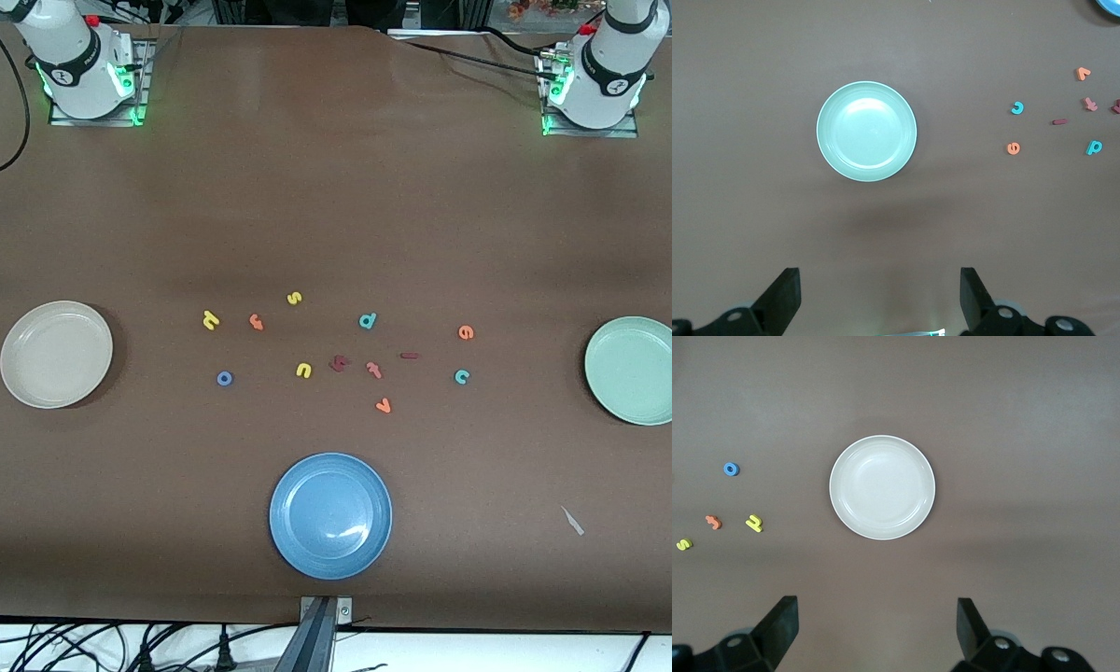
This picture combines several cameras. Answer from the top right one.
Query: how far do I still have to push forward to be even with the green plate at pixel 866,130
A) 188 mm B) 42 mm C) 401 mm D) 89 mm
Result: C
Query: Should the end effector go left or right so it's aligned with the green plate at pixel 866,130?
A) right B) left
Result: B
